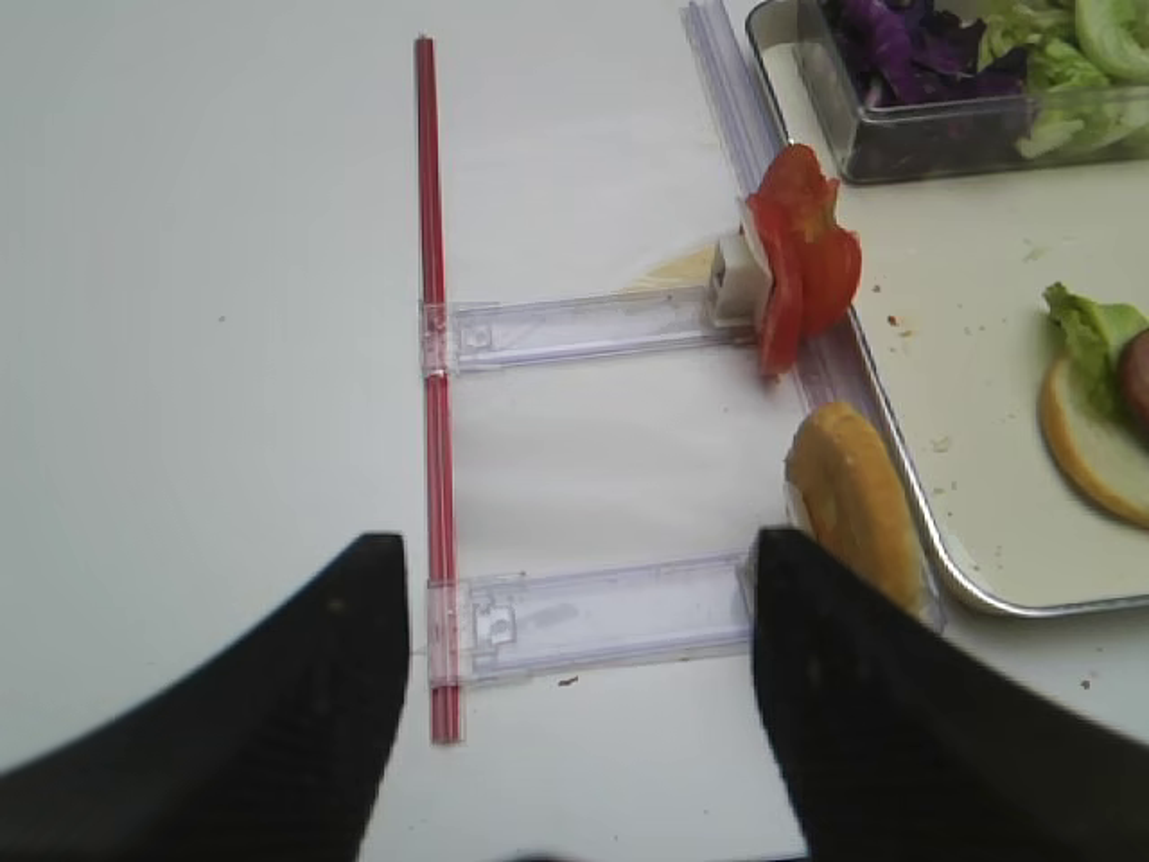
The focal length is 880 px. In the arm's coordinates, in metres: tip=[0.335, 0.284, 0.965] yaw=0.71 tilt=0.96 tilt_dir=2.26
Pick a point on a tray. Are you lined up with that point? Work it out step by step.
Tray: at (963, 252)
Going straight down, the gripper lands at: (561, 819)
Gap right in the picture ≈ 0.194 m
Gap up in the picture ≈ 0.243 m
Picture right, in the arm's axes = (cos(yaw), sin(yaw)) = (cos(0.71), sin(0.71)) = (0.758, 0.652)
Picture up, in the arm's axes = (-sin(yaw), cos(yaw)) = (-0.652, 0.758)
Move = gap right × picture right + gap up × picture up = 0.194 × (0.758, 0.652) + 0.243 × (-0.652, 0.758) = (-0.011, 0.311) m
New position = tip + move = (0.335, 0.284) + (-0.011, 0.311) = (0.324, 0.595) m
Distance to move = √((-0.011)² + 0.311²) = 0.311 m
Lined up (within 0.02 m)? 0.311 ≥ 0.02, so no
